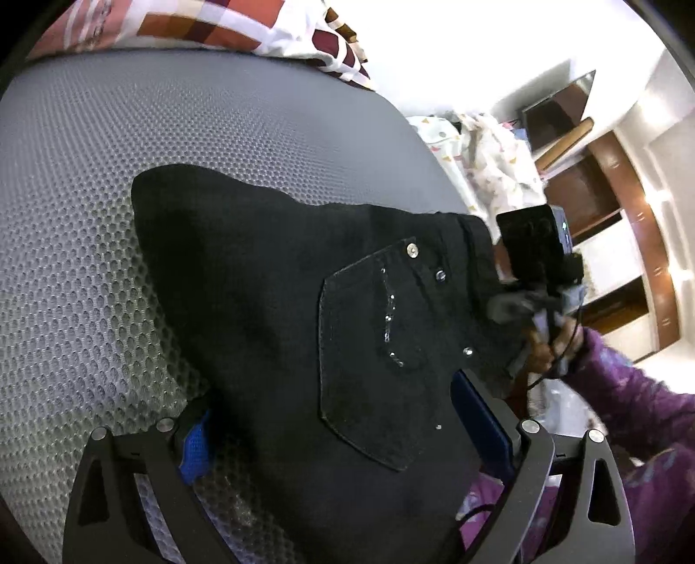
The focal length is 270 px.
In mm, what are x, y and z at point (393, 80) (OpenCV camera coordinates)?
(131, -619, 587)

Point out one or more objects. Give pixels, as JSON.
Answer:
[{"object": "patterned pillow", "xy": [208, 26]}]

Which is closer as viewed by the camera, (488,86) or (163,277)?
(163,277)

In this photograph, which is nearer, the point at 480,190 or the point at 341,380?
the point at 341,380

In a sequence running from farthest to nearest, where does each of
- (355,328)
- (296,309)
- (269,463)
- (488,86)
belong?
(488,86) > (355,328) > (296,309) > (269,463)

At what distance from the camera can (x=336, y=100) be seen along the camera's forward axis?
327 mm

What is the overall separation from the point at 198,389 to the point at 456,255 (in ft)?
0.684

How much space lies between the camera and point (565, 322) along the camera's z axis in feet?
0.727

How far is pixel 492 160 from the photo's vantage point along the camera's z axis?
757 millimetres

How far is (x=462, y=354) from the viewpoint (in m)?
0.195

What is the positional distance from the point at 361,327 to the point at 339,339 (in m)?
0.018

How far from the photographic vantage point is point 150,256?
0.089 meters

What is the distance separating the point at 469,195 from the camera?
29.66 inches

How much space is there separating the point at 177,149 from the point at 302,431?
190mm

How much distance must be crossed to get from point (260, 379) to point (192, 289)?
0.044 meters

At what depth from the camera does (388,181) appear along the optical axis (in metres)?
0.313

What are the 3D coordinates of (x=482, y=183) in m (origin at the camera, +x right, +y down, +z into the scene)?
(0.468, -0.383, 0.792)

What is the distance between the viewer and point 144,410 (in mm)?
83
